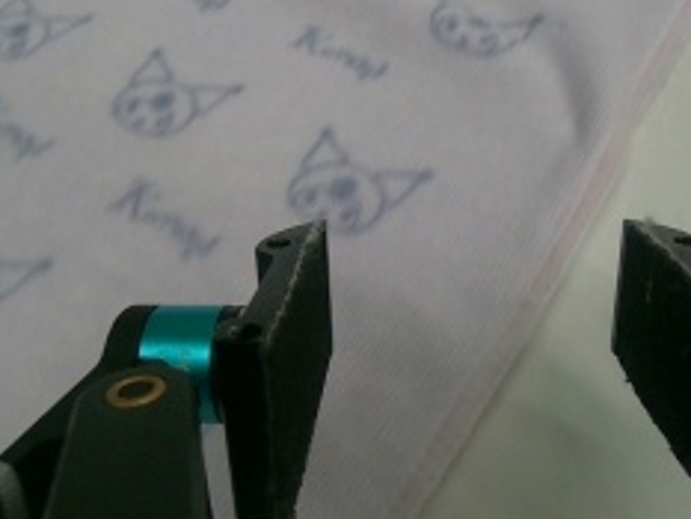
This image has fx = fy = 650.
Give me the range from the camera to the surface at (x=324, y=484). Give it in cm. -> 11.3 centimetres.
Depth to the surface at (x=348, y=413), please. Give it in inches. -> 4.7 inches.
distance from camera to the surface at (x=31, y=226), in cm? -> 15.1 centimetres.
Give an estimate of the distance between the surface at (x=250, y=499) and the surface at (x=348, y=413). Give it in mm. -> 47 millimetres.
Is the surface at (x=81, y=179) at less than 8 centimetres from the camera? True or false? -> False.
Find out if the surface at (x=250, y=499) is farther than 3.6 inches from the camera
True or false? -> False.
